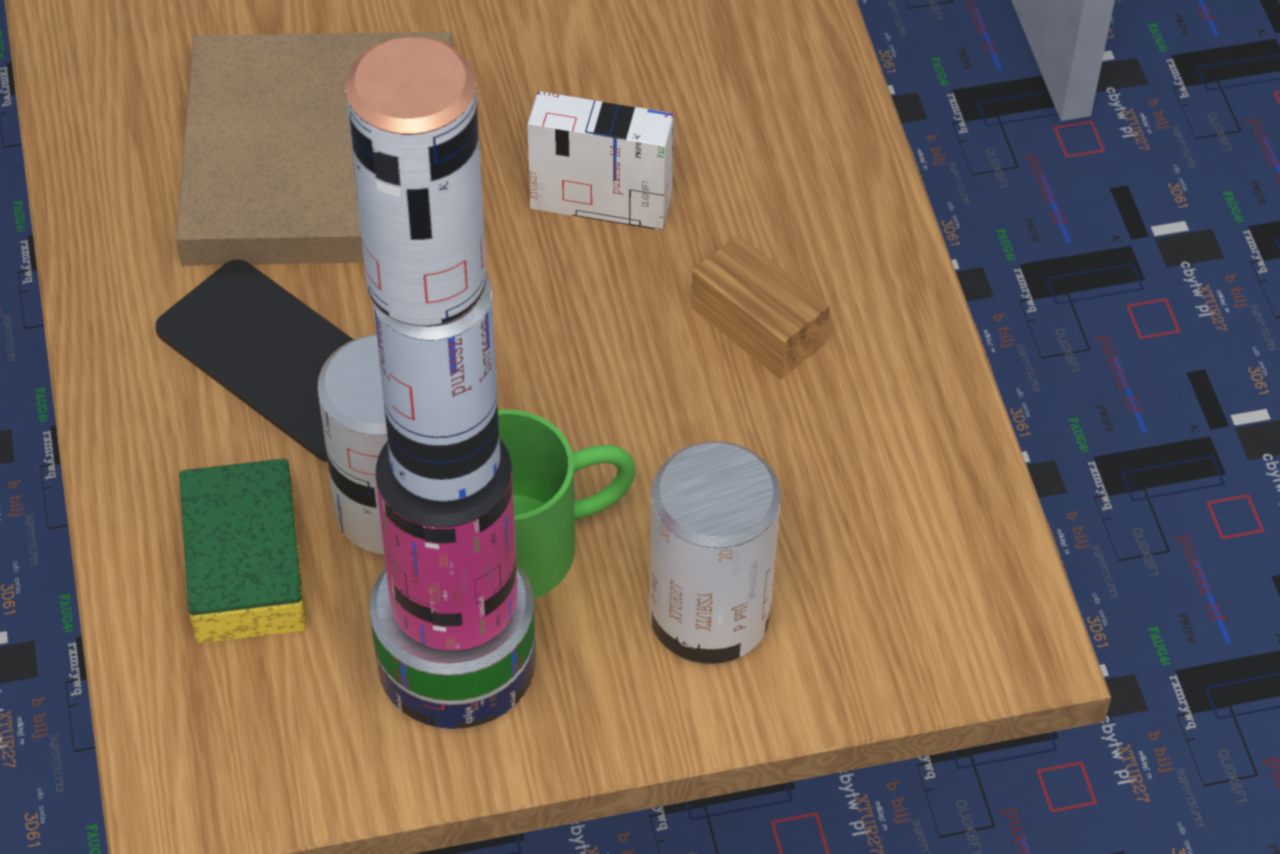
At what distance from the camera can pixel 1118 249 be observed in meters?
2.861

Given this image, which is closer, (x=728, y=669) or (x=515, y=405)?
(x=728, y=669)

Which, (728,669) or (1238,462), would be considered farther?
(1238,462)

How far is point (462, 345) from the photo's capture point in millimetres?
1251

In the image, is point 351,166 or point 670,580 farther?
point 351,166

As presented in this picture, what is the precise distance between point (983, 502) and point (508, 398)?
278mm

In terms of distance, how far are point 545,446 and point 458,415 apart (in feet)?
0.793

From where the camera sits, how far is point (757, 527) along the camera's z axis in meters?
1.428

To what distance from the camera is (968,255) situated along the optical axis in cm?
285.4

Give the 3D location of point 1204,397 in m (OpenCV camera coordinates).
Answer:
(0.550, -0.029, 2.752)

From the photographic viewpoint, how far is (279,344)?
64.35 inches

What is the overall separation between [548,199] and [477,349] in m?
0.446

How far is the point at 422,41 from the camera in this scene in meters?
1.158

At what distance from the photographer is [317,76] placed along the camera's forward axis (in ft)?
5.690

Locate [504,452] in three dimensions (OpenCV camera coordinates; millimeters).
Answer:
(-66, 12, 1368)

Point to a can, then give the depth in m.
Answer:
(713, 551), 1.427 m

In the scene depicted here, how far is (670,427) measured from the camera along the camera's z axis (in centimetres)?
161.3

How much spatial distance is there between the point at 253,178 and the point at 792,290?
33.2 cm
